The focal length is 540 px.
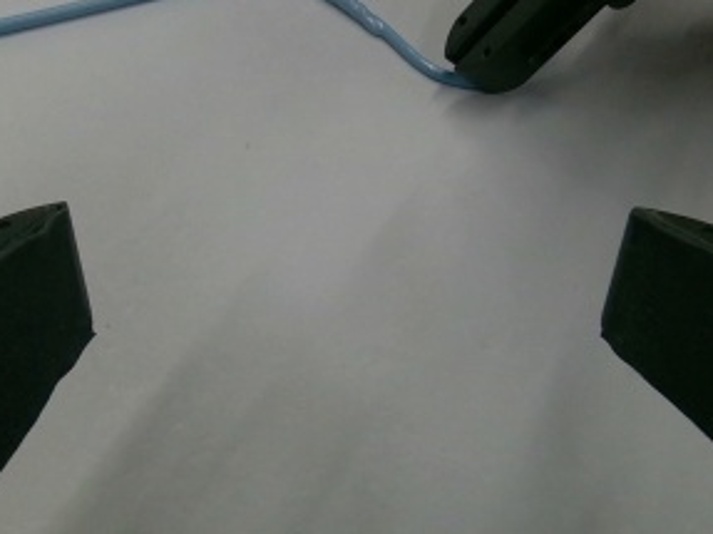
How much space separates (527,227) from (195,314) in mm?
102

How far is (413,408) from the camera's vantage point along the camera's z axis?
0.137m

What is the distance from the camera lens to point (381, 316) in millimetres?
147

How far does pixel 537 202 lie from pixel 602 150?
36 millimetres

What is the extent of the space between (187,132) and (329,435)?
101mm

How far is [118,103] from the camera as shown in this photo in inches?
6.53

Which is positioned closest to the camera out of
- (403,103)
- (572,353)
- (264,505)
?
(264,505)

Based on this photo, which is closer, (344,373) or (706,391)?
(706,391)

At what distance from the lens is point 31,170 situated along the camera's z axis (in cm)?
15.0

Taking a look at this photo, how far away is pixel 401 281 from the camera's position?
0.153 metres

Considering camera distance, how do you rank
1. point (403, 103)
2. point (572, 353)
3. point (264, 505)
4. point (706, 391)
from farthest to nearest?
point (403, 103) > point (572, 353) > point (264, 505) > point (706, 391)

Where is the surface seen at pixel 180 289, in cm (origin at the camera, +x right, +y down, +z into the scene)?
(-4.7, 0.6, 14.1)

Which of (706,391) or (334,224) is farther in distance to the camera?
(334,224)

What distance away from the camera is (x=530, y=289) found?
0.159 m

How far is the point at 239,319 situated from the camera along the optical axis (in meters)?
0.140

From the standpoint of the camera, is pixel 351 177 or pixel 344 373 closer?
pixel 344 373

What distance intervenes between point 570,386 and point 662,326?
0.070 metres

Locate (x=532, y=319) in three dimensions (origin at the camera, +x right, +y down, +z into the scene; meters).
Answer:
(0.049, 0.015, 0.155)

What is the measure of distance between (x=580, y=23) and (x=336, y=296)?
11.0 centimetres

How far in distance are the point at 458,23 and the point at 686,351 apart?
0.471 ft

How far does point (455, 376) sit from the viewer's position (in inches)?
5.63

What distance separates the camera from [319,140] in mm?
171

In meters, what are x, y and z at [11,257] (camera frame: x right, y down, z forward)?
(-0.046, -0.001, 0.068)
